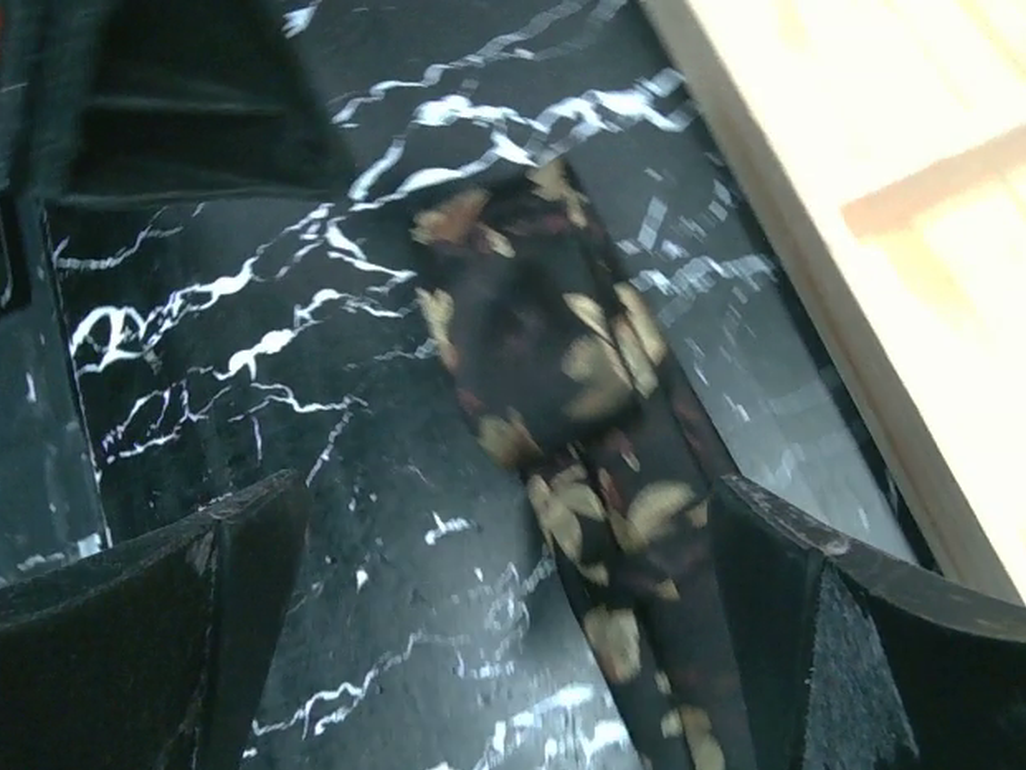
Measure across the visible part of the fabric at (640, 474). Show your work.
Real size ~ 6.4 cm
Edge pixels: (540, 526), (715, 436)
Apparent size = sqrt((715 - 540)**2 + (526 - 436)**2) = 197 px
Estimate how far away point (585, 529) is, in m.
0.232
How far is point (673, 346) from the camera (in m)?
0.241
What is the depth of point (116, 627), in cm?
8.2
